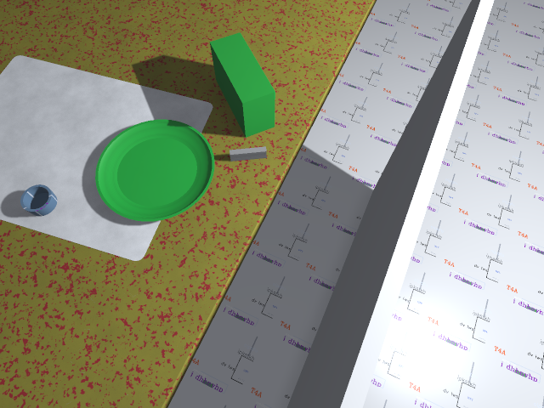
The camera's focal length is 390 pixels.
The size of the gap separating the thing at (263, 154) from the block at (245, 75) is 4 centimeters.
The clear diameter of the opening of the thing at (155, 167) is 18 centimeters.
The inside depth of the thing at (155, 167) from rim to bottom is 1 centimeter.
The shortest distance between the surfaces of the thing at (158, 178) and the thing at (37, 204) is 7 centimeters.
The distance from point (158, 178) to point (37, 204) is 19 centimeters.
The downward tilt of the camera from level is 64°.
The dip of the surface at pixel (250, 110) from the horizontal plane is 90°.
